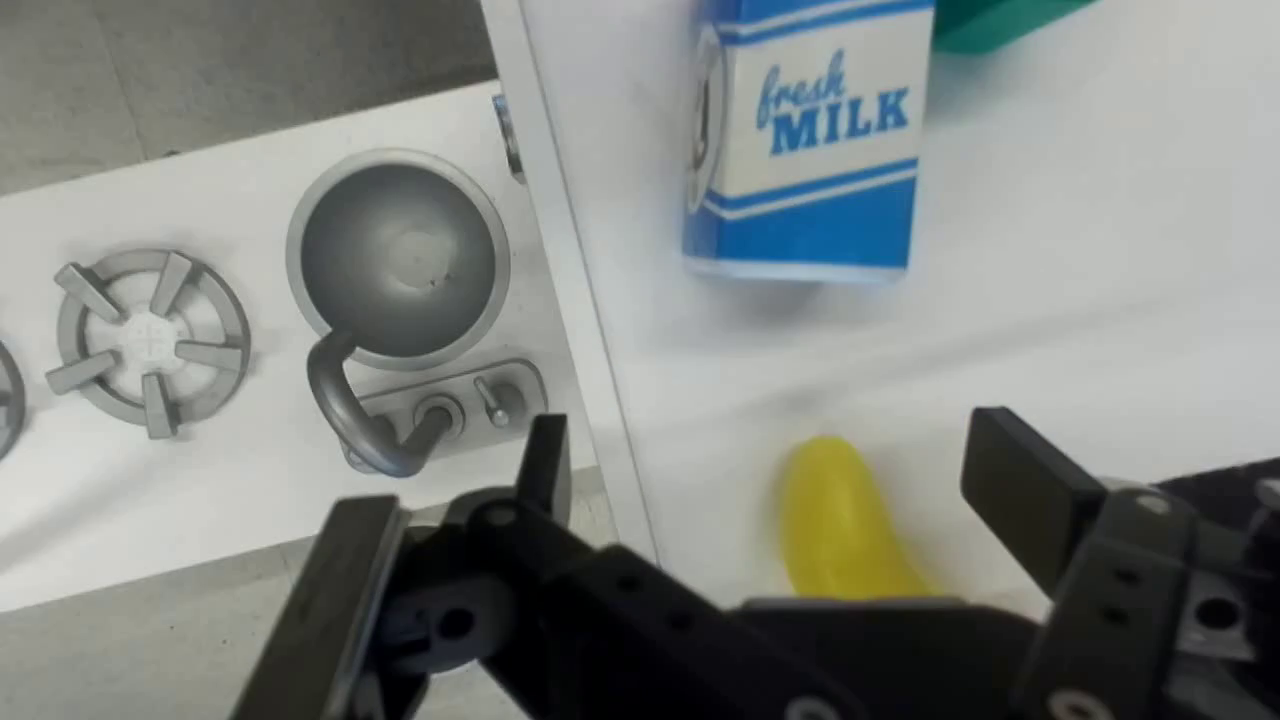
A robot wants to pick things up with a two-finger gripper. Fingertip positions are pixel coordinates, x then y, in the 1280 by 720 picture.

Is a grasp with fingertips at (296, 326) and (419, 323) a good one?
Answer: No

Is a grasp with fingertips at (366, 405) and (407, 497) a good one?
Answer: No

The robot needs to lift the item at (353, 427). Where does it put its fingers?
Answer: [[312, 431], [418, 405]]

